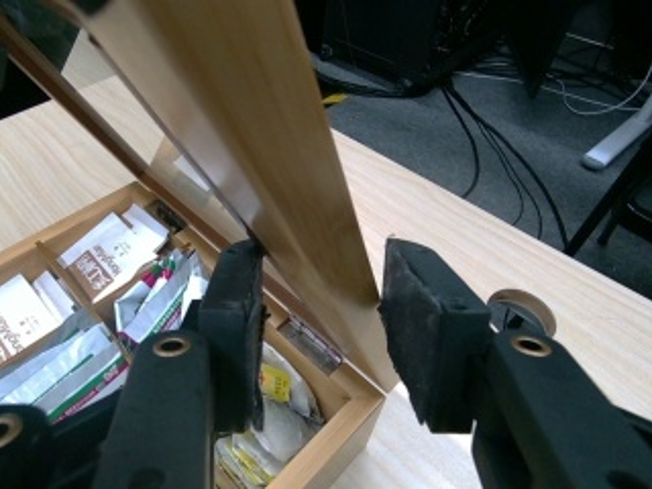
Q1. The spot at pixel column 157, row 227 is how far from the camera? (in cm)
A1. 28.9 centimeters.

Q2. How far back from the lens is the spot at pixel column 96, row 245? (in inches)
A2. Looks like 11.2 inches.

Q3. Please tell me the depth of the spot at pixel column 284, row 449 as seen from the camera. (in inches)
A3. About 8.6 inches from the camera.

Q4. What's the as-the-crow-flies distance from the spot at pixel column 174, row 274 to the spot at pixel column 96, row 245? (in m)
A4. It's about 0.079 meters.

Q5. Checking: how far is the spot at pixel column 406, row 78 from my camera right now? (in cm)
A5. The camera is 170.9 centimeters from the spot at pixel column 406, row 78.

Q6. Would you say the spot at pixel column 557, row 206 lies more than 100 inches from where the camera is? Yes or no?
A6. no

